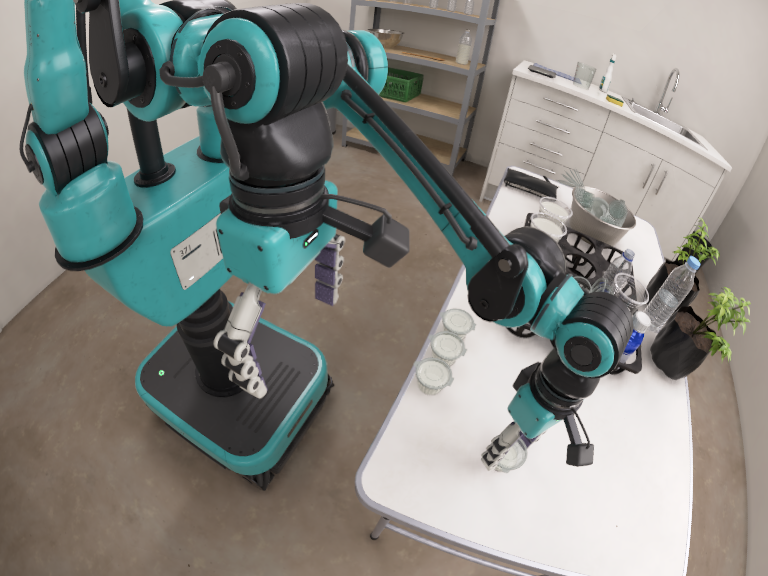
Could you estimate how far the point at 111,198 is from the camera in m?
0.435

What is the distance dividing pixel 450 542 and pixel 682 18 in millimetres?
2931

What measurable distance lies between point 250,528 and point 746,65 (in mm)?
3597

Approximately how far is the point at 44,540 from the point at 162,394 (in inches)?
30.92

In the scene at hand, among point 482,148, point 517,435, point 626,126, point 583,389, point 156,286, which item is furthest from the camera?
point 482,148

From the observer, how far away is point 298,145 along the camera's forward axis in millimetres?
196

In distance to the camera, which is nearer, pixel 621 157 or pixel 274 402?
pixel 274 402

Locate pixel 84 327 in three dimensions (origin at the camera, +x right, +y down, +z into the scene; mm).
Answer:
(-1385, 183, 1367)

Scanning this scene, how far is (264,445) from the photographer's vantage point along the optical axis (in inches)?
36.90

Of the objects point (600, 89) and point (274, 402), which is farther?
point (600, 89)

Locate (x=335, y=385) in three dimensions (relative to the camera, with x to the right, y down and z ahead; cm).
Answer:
(-17.9, 36.1, 136.5)

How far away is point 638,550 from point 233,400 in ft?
3.439

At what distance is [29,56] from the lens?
247 millimetres

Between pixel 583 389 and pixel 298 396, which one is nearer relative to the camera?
pixel 583 389

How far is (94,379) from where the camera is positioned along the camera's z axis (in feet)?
3.953

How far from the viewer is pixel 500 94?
240.4cm

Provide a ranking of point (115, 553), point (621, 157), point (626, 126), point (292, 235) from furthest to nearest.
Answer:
1. point (621, 157)
2. point (626, 126)
3. point (115, 553)
4. point (292, 235)

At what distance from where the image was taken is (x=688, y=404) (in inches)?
23.70

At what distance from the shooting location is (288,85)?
0.158 metres

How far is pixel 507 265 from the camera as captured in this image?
28.2 cm

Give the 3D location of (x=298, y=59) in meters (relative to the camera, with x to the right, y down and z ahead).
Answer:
(-0.041, -0.109, 0.155)

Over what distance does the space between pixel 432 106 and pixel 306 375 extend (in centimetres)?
209.6

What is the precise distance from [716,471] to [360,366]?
174.8 centimetres
